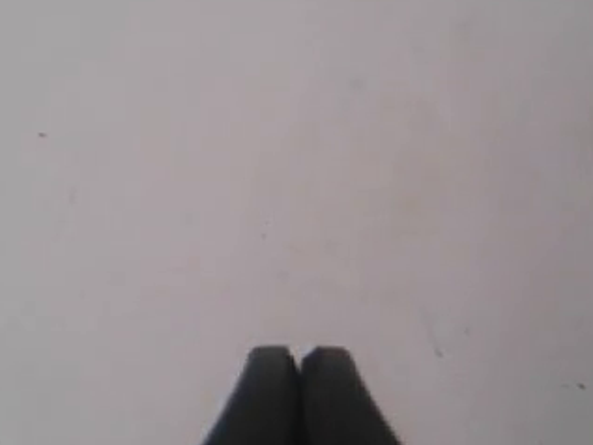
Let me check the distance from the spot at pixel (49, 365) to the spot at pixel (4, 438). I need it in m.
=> The spot at pixel (4, 438) lies at a distance from the spot at pixel (49, 365) of about 0.023 meters.
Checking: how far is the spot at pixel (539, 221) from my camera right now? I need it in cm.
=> Looking through the camera, the spot at pixel (539, 221) is about 30.7 centimeters away.
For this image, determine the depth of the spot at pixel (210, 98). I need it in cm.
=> The distance between the lens and the spot at pixel (210, 98) is 32.6 centimeters.
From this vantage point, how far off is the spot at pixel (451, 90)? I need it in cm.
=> From the lens, the spot at pixel (451, 90) is about 33.4 centimeters away.
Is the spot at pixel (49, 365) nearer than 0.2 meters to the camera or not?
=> no
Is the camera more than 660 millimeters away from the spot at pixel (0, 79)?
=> no
